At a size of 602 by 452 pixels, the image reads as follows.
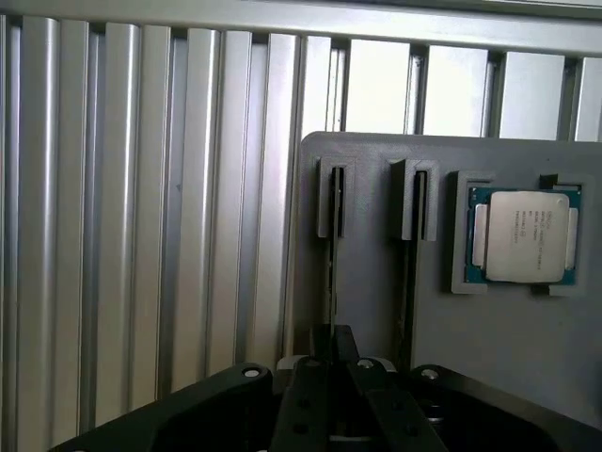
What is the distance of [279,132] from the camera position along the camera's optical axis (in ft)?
0.609

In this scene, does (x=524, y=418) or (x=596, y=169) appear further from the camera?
(x=596, y=169)

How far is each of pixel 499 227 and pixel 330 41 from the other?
121 mm

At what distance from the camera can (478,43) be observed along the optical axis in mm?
185

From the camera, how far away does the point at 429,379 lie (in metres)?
0.100

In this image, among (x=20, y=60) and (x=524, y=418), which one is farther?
(x=20, y=60)

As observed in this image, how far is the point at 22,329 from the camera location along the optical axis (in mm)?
189

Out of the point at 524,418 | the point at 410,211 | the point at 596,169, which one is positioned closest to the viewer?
the point at 524,418

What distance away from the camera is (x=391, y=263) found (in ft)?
0.600

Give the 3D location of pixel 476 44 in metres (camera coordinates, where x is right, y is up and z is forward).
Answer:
(0.089, 0.094, 0.185)

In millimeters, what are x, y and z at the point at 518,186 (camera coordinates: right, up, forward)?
(108, 21, 181)

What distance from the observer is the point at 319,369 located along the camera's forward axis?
10.7 centimetres

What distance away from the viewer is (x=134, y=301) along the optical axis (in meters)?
0.189

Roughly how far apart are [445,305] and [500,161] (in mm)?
76

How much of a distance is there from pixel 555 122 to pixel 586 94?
0.87 inches

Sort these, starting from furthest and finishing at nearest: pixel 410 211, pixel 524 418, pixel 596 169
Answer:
pixel 596 169 > pixel 410 211 > pixel 524 418

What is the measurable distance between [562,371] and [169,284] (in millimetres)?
207

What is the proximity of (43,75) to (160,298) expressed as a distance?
0.125 m

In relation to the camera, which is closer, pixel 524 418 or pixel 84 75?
pixel 524 418

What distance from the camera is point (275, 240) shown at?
0.618 feet

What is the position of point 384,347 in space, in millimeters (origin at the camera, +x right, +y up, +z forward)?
(42, -58, 185)

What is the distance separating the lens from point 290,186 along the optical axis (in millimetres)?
187

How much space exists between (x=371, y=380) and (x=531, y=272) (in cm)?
11.5
